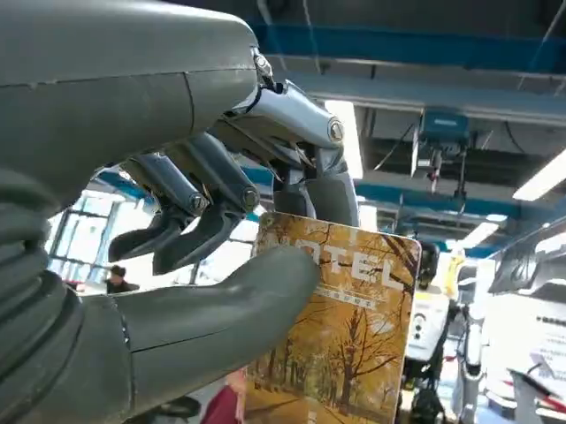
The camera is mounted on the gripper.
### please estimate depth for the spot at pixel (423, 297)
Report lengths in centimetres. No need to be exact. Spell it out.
One hundred eighty-eight centimetres.

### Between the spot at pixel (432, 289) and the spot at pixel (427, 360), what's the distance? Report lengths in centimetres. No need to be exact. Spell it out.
Thirty-seven centimetres.

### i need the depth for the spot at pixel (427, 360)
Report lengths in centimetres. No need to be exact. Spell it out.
One hundred eighty centimetres.

